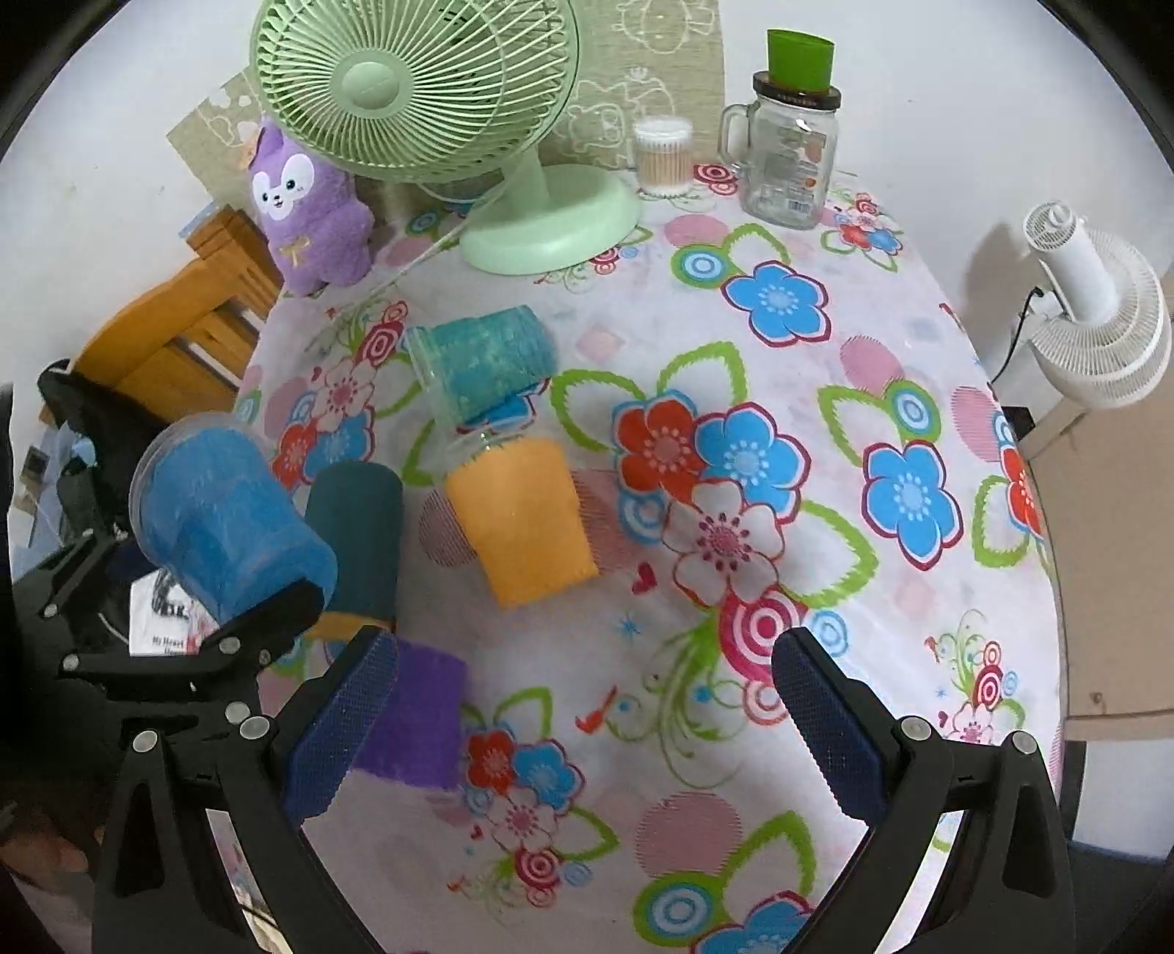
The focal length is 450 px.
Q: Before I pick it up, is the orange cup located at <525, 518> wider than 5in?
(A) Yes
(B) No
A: B
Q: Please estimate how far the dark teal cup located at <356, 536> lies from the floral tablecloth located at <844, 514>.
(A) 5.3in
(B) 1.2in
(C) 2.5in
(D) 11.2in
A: D
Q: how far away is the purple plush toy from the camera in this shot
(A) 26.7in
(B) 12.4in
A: B
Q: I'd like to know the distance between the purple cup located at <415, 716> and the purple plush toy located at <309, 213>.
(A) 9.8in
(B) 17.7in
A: B
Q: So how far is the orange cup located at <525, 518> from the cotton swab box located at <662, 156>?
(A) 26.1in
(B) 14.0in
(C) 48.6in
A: B
